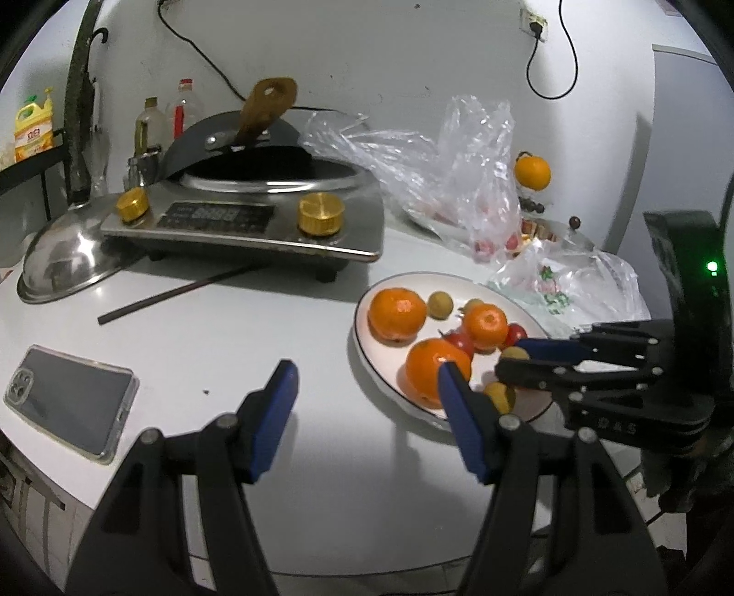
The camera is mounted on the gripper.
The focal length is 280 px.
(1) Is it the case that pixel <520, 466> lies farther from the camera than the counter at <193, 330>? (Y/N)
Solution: N.
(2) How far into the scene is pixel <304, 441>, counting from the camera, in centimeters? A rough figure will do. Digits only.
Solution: 15
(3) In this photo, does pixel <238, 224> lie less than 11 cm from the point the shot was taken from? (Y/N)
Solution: N.
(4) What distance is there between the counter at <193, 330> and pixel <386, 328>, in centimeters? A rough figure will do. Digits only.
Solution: 16
